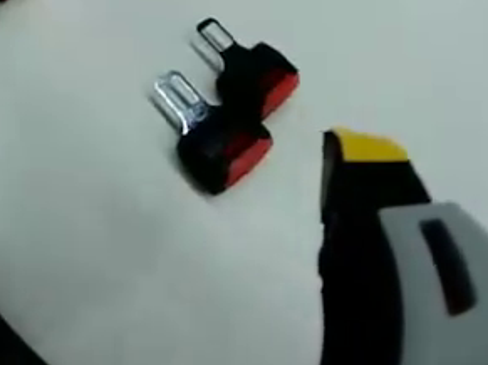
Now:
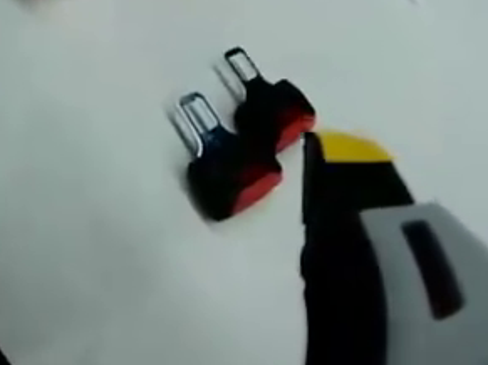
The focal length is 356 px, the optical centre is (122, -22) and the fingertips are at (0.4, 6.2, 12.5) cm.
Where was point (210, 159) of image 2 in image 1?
[197, 135]
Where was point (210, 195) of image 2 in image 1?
[203, 170]
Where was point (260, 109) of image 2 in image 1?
[241, 77]
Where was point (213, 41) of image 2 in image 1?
[183, 14]
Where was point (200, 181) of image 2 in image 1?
[191, 158]
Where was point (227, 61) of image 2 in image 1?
[200, 33]
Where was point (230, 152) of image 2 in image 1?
[215, 124]
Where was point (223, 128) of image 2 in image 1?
[205, 101]
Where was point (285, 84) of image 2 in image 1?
[263, 47]
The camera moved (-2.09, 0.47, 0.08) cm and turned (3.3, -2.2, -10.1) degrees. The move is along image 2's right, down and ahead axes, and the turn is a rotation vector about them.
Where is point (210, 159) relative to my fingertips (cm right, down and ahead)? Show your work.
Match in image 1: (197, 135)
Lens distortion: too large to triangulate
Depth by eye ≈ 19.1 cm
Right of the camera ≈ 5.3 cm
Down from the camera ≈ 11.0 cm
Offset = (right, down, depth) − fingertips = (5.3, 11.0, 19.1) − (0.4, 6.2, 12.5) = (4.9, 4.8, 6.6) cm
Between the fingers? no
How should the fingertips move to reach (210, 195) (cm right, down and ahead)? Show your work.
Match in image 1: (203, 170)
Lens distortion: too large to triangulate
Depth by eye ≈ 17.8 cm
Right of the camera ≈ 5.2 cm
Down from the camera ≈ 12.8 cm
Offset = (right, down, depth) − fingertips = (5.2, 12.8, 17.8) − (0.4, 6.2, 12.5) = (4.8, 6.6, 5.3) cm
Between the fingers? no
